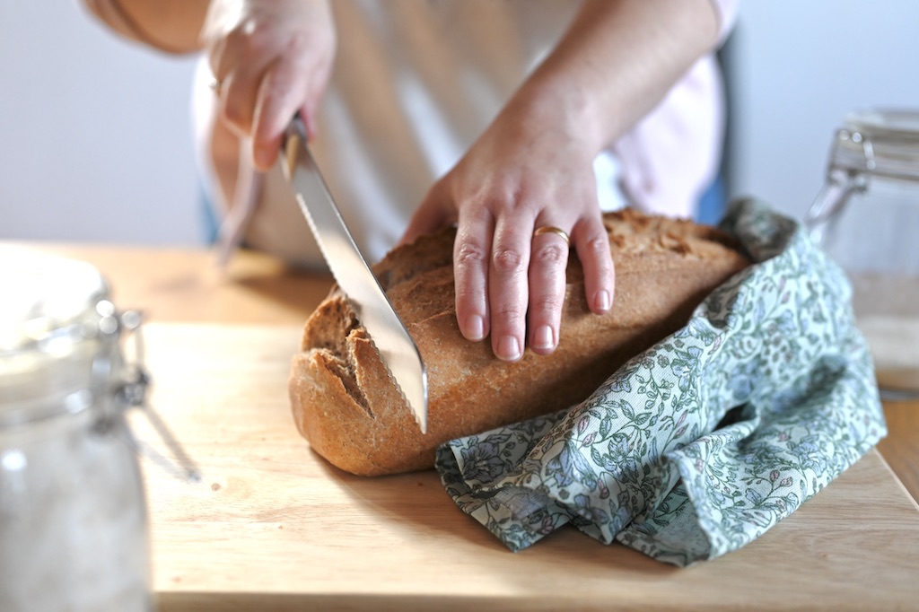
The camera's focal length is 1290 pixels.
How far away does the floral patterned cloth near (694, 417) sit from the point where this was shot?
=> About 0.732 m
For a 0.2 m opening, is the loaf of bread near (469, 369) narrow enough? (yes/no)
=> Yes
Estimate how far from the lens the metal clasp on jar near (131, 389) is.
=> About 0.563 m
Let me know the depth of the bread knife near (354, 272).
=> About 0.735 m
